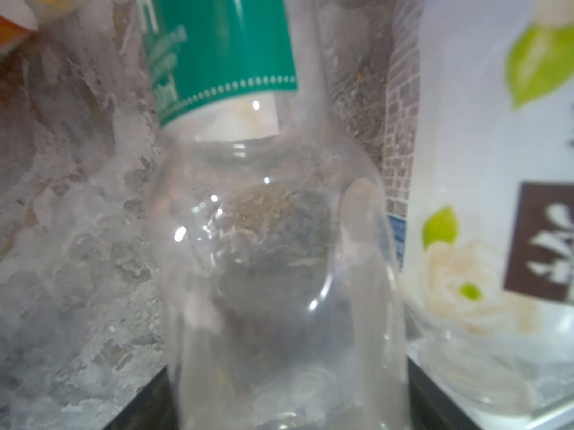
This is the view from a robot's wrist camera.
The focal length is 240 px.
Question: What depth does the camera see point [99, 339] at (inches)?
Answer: 4.0 inches

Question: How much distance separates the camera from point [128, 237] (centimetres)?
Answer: 9.7 centimetres

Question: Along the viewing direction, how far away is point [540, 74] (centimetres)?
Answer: 4.2 centimetres

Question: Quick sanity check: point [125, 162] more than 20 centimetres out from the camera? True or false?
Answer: false

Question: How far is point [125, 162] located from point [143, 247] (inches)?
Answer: 1.3 inches

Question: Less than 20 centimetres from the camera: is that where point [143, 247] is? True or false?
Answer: true

